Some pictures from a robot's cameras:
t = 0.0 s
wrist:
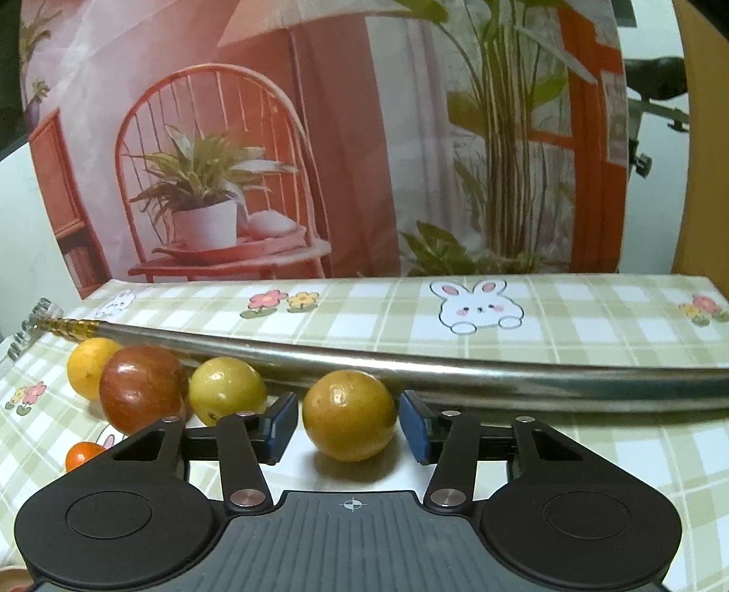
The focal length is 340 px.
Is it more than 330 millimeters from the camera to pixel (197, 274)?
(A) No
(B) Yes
(B)
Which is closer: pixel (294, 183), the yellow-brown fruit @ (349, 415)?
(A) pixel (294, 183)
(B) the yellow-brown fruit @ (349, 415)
(B)
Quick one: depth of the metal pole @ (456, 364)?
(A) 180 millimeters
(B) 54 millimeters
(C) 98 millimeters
(A)
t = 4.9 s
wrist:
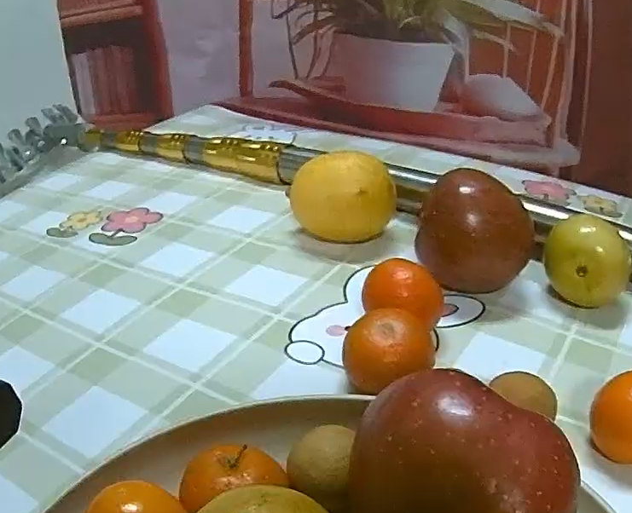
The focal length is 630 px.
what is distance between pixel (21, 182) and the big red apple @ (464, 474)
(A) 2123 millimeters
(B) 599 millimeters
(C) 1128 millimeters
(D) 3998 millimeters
(B)
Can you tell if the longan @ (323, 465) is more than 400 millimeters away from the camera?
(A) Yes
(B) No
(B)
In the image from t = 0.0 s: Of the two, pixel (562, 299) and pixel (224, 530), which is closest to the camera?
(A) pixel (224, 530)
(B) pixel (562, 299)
(A)
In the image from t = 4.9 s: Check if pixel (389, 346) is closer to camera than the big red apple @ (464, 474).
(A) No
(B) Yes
(A)
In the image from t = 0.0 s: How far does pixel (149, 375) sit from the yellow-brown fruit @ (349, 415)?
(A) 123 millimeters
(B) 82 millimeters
(A)
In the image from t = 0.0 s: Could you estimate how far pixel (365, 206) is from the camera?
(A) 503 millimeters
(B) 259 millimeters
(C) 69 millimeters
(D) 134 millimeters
(A)
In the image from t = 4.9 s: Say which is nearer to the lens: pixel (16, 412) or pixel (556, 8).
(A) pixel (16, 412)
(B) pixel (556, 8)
(A)
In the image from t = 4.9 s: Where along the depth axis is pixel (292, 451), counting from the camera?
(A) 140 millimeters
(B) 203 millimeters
(B)
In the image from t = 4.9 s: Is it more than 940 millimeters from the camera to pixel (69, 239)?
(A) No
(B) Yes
(A)
